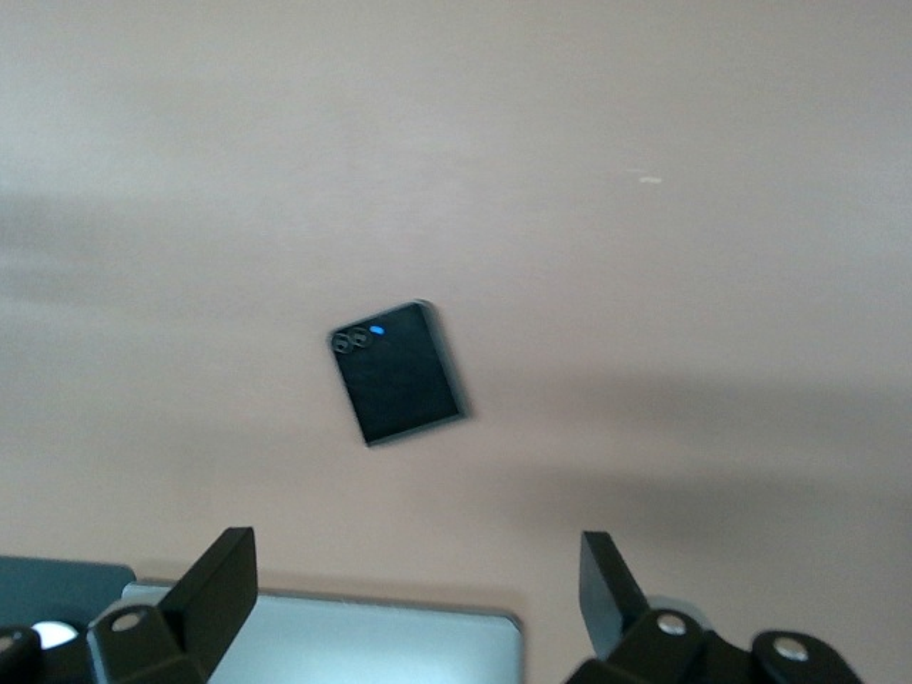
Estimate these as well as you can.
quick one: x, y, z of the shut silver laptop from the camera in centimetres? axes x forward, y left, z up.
(39.3, 10.4, -21.5)

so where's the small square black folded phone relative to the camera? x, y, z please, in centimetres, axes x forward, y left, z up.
(36.3, 4.2, -1.9)

